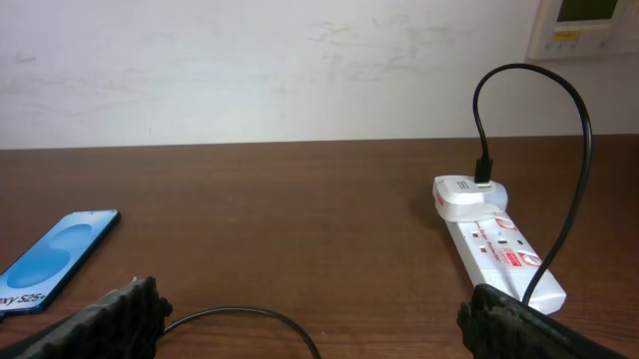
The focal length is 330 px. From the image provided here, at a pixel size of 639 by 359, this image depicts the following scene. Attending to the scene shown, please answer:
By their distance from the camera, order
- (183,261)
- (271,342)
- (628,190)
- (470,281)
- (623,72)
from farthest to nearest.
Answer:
(623,72), (628,190), (183,261), (470,281), (271,342)

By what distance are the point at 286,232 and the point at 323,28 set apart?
34.6 cm

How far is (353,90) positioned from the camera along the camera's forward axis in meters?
0.580

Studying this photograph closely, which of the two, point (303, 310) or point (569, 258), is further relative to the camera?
point (569, 258)

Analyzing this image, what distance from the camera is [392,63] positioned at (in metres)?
0.556

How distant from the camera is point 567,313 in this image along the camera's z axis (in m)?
0.278

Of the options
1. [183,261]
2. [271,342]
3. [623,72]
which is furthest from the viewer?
[623,72]

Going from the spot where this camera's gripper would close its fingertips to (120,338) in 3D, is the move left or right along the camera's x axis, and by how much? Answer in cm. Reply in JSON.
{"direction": "left", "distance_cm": 4.7}

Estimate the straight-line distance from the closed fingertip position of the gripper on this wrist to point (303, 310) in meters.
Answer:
0.215

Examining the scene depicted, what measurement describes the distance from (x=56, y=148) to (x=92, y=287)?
486 mm

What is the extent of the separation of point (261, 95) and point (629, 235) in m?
0.552

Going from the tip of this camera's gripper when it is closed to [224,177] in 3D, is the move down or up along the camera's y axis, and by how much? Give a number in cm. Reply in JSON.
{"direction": "up", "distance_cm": 3.7}

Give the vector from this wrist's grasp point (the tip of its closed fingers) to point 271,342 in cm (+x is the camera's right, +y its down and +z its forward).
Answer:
(-3.7, 10.1, 17.2)

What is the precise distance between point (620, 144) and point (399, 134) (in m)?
0.382

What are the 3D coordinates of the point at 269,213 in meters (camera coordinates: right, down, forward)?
(-0.062, 0.046, 0.426)

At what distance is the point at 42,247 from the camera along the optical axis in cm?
37.1

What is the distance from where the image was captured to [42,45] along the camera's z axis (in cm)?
56.0

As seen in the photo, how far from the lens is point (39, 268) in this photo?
341 mm

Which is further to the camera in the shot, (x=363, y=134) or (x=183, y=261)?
(x=363, y=134)

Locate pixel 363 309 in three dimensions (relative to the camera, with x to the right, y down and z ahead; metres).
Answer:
(0.043, 0.118, 0.291)

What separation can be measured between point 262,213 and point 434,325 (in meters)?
0.243

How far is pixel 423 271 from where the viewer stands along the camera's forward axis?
0.327 metres

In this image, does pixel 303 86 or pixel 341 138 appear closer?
pixel 303 86

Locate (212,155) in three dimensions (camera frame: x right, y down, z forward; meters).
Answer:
(-0.192, -0.043, 0.595)

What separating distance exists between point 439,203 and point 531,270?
4.24 inches

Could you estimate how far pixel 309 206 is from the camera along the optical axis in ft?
1.430

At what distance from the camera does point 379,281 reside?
31.8cm
